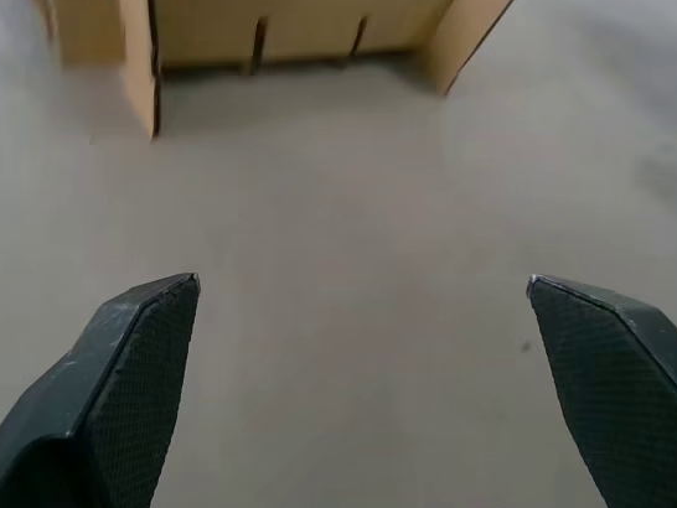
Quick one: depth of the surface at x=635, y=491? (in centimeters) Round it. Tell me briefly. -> Approximately 7 centimeters.
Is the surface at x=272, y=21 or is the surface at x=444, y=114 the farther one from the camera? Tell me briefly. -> The surface at x=444, y=114.
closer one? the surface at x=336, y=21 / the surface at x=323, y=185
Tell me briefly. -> the surface at x=323, y=185
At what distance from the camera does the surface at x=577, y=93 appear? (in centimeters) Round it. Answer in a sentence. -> It's about 25 centimeters away.
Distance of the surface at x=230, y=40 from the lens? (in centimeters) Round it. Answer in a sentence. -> The depth is 16 centimeters.
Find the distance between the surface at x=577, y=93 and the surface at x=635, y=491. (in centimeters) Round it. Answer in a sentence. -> It's about 23 centimeters.
